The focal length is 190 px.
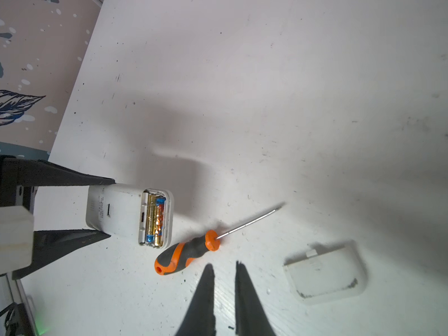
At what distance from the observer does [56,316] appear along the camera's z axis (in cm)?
34.1

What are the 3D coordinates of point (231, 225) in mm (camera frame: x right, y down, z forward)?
(8, 55, 196)

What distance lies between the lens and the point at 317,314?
0.146 meters

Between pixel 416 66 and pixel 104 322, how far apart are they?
43.9cm

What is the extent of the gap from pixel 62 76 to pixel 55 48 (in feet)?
0.210

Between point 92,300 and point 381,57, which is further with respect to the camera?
point 92,300

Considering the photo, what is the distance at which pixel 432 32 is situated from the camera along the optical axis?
0.456 ft

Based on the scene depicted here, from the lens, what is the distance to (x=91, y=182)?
20.2 cm

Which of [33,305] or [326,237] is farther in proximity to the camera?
[33,305]

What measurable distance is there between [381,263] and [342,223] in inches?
1.26

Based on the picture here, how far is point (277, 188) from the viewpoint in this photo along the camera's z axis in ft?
0.585

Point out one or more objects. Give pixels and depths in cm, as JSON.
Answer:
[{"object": "remote", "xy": [119, 212], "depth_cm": 20.2}, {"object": "loose white battery cover", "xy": [326, 270], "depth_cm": 14.0}, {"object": "orange-and-black screwdriver", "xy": [184, 254], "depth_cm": 19.5}]

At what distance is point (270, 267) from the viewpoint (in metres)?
0.169

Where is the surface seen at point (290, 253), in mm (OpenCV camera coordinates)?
(57, 69, 163)

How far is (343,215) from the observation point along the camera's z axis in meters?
0.148

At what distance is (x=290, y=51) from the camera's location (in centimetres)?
19.7

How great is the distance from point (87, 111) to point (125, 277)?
36.0cm

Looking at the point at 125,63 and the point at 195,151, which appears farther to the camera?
the point at 125,63
